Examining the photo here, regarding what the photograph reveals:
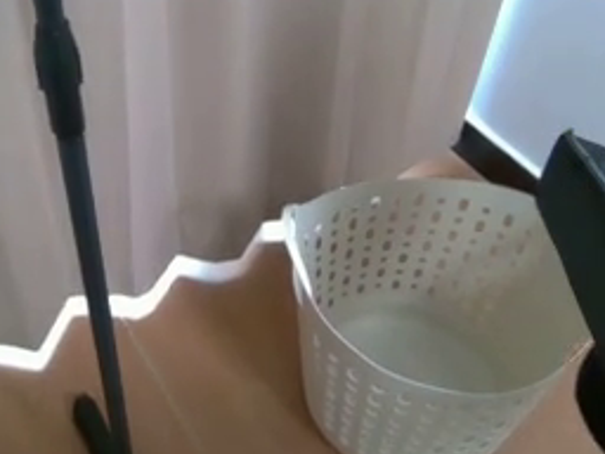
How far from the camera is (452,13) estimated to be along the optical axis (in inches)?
57.27

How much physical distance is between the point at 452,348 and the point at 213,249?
1.545 ft

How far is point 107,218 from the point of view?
1.266 metres

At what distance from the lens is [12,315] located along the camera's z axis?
126.1cm

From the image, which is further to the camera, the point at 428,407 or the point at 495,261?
the point at 495,261

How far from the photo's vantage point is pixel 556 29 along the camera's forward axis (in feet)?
4.790

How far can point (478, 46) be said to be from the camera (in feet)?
5.161

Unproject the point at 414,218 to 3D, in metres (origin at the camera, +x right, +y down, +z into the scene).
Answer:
(0.178, -0.015, 1.297)

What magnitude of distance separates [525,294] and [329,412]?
366mm

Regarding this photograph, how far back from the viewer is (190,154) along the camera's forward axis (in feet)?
4.245

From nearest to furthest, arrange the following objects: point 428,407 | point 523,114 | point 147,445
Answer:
point 428,407 < point 147,445 < point 523,114

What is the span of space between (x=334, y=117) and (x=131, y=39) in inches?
19.58

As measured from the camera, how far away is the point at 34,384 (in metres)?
1.307

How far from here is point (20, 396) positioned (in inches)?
50.64

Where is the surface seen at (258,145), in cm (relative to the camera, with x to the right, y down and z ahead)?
(-8.1, -14.6, 136.9)

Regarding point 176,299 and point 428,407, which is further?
point 176,299

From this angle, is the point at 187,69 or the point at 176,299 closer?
the point at 187,69

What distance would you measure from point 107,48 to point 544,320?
765mm

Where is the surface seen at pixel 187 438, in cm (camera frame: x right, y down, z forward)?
(-19.2, 34.9, 127.3)

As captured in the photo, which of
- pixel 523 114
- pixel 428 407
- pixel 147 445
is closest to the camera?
pixel 428 407

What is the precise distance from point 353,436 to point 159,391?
0.355m

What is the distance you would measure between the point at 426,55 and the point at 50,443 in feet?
3.187

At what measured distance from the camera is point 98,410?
1.259m
